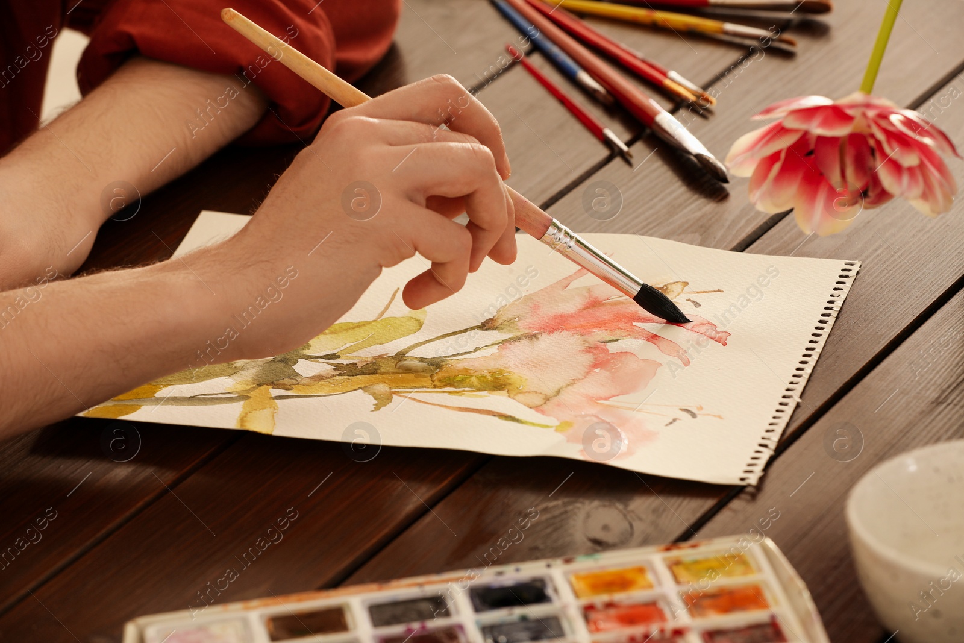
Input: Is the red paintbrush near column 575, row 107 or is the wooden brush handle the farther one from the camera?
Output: The red paintbrush
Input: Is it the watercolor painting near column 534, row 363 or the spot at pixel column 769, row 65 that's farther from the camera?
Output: The spot at pixel column 769, row 65
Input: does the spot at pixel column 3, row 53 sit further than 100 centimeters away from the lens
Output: Nope
